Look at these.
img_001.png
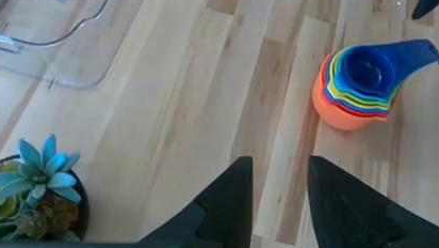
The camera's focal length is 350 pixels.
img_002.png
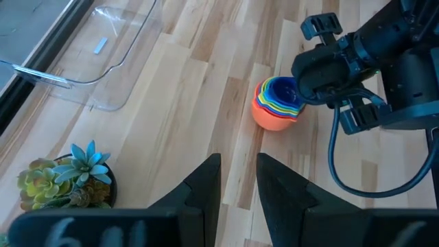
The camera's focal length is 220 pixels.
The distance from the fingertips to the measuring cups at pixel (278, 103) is 24 cm.
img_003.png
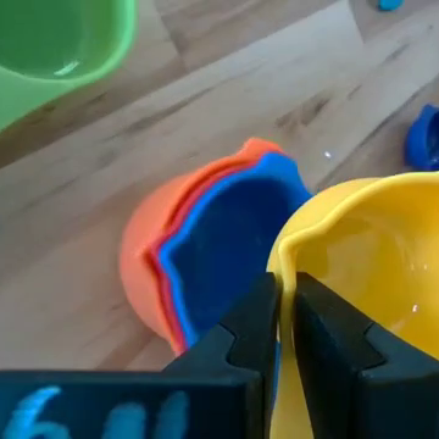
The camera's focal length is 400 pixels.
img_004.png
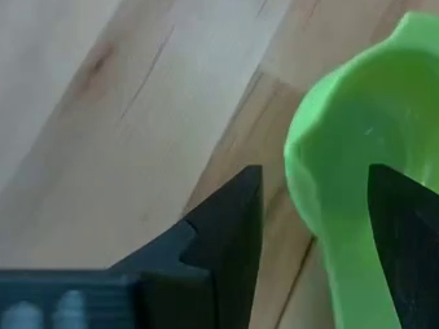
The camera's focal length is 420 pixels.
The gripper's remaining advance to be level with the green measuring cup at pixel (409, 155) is 3 cm.
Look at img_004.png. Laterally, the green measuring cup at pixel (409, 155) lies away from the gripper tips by 3 cm to the right.
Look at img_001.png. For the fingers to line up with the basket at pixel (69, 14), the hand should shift 23 cm to the left.
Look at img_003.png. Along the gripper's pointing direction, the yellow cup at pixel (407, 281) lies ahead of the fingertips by 2 cm.
